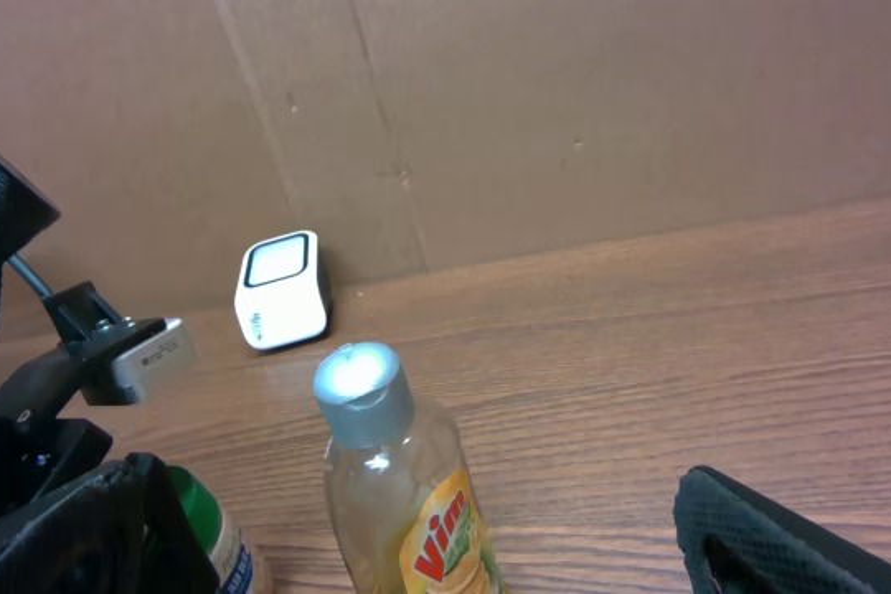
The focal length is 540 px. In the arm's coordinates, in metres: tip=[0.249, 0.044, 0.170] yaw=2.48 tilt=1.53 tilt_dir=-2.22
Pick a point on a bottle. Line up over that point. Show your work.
Bottle: pixel (401, 500)
Going straight down, the gripper lands: below the picture
Gap right in the picture ≈ -0.026 m
Gap up in the picture ≈ 0.064 m
Picture right, in the arm's axes = (cos(yaw), sin(yaw)) = (cos(2.48), sin(2.48)) = (-0.789, 0.614)
Picture up, in the arm's axes = (-sin(yaw), cos(yaw)) = (-0.614, -0.789)
Move = gap right * picture right + gap up * picture up = -0.026 * (-0.789, 0.614) + 0.064 * (-0.614, -0.789) = (-0.019, -0.066) m
New position = tip + move = (0.249, 0.044) + (-0.019, -0.066) = (0.230, -0.022) m
Length of the move = sqrt((-0.019)^2 + (-0.066)^2) = 0.069 m
Lined up before moving (within 0.02 m)? 0.069 >= 0.02, so no
